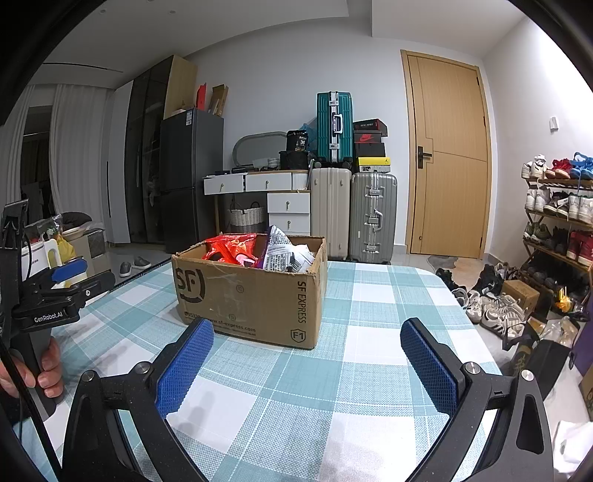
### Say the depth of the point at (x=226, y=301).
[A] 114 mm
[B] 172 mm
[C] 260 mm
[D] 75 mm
C

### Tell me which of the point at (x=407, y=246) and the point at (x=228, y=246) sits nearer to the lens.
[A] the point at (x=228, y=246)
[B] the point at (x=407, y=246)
A

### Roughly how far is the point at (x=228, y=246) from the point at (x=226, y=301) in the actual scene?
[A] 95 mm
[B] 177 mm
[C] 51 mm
A

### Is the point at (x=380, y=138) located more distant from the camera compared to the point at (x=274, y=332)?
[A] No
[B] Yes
B

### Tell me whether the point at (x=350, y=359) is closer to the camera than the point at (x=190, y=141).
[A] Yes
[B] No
A

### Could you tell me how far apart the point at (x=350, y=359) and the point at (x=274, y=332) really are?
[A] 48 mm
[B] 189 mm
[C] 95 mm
C

